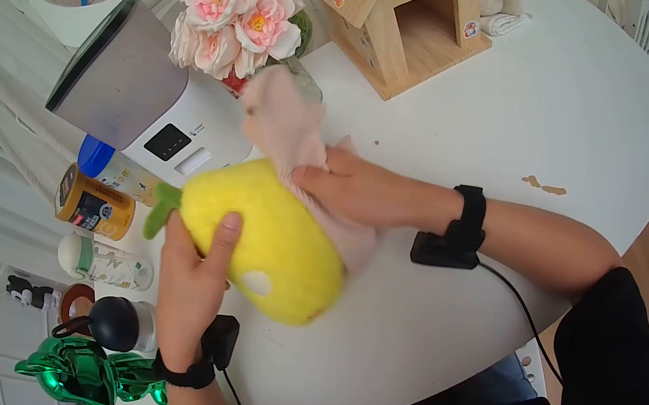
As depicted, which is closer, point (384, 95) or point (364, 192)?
point (364, 192)

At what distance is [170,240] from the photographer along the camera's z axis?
22.9 cm

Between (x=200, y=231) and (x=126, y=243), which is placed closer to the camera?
(x=200, y=231)

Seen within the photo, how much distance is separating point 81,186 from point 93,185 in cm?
3.3

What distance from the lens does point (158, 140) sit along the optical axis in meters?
0.368

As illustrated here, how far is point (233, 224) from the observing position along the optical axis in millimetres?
239

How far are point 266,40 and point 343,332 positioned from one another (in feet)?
1.149

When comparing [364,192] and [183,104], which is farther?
[183,104]

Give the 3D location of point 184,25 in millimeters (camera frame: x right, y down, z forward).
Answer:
(-163, -209, 263)

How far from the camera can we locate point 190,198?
238 millimetres

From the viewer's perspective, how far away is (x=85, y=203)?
430 mm

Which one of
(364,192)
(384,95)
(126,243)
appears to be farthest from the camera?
(126,243)

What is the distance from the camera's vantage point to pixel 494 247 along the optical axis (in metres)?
0.215

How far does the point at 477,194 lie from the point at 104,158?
0.527 metres

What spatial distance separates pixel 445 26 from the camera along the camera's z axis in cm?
46.3

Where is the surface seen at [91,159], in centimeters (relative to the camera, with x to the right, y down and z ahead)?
(-39.4, -6.9, 36.6)

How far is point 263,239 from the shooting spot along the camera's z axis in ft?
0.806

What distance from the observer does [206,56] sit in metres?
0.297

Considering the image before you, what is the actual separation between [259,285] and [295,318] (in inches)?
2.08

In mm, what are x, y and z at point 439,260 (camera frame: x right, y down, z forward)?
(113, 57, 262)

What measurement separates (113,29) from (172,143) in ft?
0.647

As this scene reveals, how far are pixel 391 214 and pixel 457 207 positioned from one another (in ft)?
0.183

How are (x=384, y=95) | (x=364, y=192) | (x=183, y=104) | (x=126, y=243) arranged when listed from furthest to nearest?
1. (x=126, y=243)
2. (x=384, y=95)
3. (x=183, y=104)
4. (x=364, y=192)
